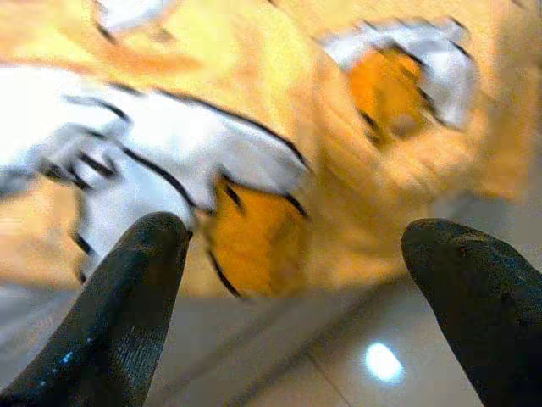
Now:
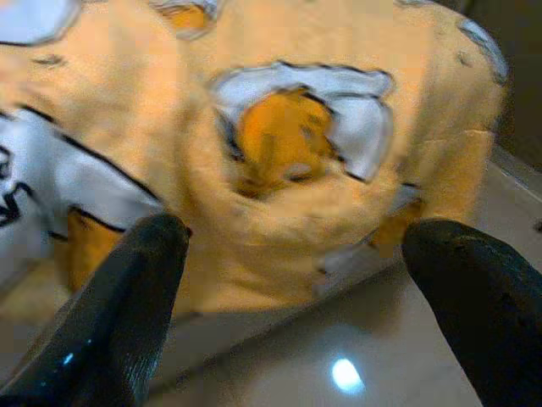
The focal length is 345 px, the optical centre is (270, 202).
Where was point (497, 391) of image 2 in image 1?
on the gripper
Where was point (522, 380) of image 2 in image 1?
on the gripper
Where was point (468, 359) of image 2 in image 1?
on the gripper
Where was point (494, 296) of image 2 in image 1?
on the gripper
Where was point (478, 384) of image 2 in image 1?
on the gripper
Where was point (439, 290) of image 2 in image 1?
on the gripper
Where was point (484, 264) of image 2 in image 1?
on the gripper
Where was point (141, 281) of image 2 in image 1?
on the gripper
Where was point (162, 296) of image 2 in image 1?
on the gripper
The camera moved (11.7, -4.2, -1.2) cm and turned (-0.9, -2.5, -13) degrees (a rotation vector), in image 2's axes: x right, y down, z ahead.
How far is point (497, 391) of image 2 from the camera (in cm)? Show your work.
In image 1: it moves with the camera, so can't triangulate
Depth by eye ≈ 7.0 cm
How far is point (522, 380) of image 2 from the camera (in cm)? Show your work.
In image 1: it moves with the camera, so can't triangulate
Depth by eye ≈ 6.4 cm
